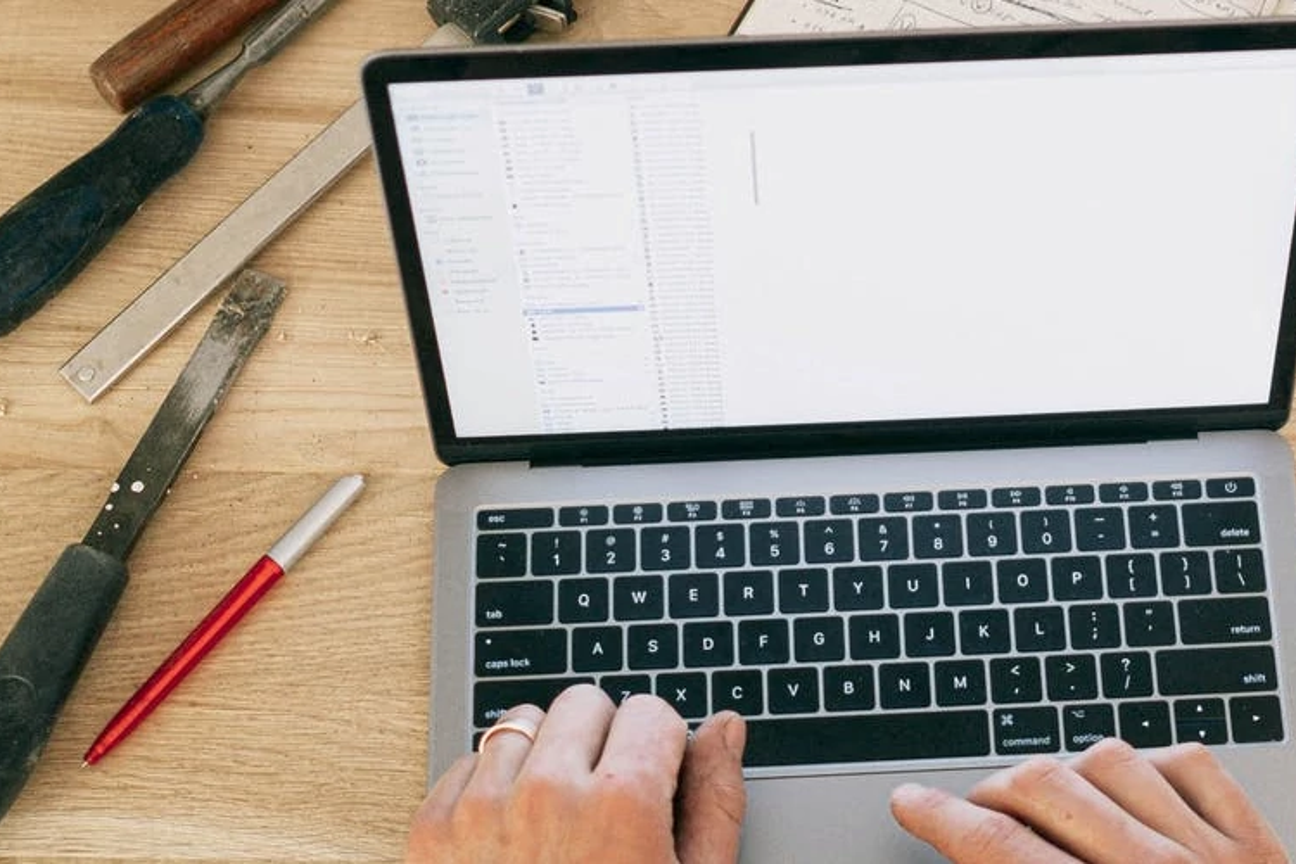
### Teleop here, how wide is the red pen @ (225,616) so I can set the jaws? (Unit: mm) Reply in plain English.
About 9 mm across.

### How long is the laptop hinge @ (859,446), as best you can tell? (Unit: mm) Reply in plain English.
It comes to about 234 mm.

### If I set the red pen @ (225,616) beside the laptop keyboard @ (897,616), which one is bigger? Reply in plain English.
bigger is the laptop keyboard

